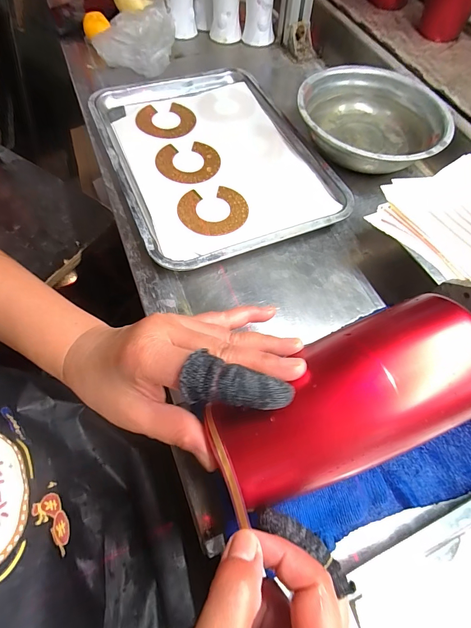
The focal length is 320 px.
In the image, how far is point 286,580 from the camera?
15.8 cm

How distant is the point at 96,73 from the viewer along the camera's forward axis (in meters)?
0.544

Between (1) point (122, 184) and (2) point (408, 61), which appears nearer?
(1) point (122, 184)

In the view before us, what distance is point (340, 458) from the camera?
0.188 metres

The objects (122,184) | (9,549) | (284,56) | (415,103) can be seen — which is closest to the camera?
(9,549)

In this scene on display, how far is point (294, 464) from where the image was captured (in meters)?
0.191

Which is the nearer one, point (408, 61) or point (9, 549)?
point (9, 549)

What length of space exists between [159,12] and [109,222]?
36.3cm

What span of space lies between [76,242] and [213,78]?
34.2cm

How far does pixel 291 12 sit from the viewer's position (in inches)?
21.81

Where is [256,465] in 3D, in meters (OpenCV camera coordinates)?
(0.013, 0.091, 0.194)

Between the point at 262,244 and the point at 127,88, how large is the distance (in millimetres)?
344

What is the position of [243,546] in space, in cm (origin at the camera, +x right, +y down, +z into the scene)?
(0.4, 11.6, 16.1)

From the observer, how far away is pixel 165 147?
44.4cm

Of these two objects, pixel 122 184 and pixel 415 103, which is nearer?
pixel 122 184

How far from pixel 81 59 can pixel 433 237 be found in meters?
0.618

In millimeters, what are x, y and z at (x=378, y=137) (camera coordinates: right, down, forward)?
(205, -253, 464)

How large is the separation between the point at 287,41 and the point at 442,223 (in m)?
0.496

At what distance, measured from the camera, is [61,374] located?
229 millimetres

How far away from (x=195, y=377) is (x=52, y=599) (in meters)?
0.145

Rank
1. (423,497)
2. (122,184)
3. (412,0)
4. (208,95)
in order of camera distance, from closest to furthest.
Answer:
(423,497)
(122,184)
(208,95)
(412,0)

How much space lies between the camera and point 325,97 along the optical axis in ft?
1.597

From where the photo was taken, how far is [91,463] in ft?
0.959
